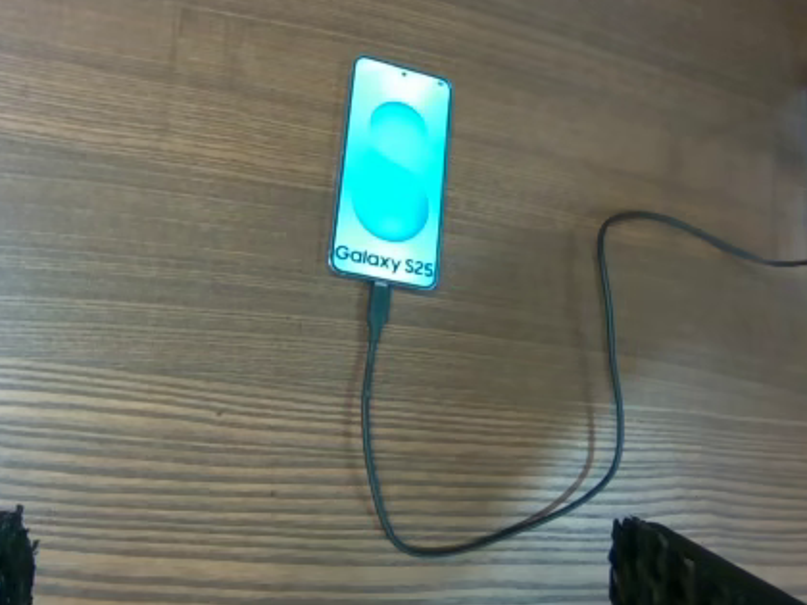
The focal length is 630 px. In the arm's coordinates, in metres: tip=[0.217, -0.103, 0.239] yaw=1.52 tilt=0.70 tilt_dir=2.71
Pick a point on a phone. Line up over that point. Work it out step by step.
Phone: at (398, 116)
Going straight down, the gripper lands at: (188, 475)
Offset right in the picture: about 0.118 m
Offset up in the picture: about 0.224 m
Picture right, in the arm's axes = (cos(yaw), sin(yaw)) = (cos(1.52), sin(1.52)) = (0.051, 0.999)
Picture up, in the arm's axes = (-sin(yaw), cos(yaw)) = (-0.999, 0.051)
Move = offset right * picture right + offset up * picture up = 0.118 * (0.051, 0.999) + 0.224 * (-0.999, 0.051) = (-0.218, 0.129) m
Target = tip + move = (0.217, -0.103) + (-0.218, 0.129) = (-0.001, 0.026) m
Length of the move = sqrt((-0.218)^2 + 0.129^2) = 0.253 m
Already lined up (within 0.02 m)? 0.253 >= 0.02, so no
